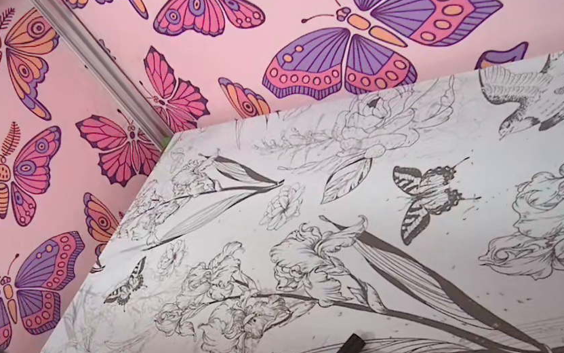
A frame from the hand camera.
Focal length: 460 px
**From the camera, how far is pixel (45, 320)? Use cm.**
72 cm.

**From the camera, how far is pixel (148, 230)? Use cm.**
70 cm.

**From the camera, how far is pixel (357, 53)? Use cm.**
60 cm.

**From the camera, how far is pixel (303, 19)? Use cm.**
60 cm.

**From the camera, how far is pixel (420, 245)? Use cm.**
42 cm.

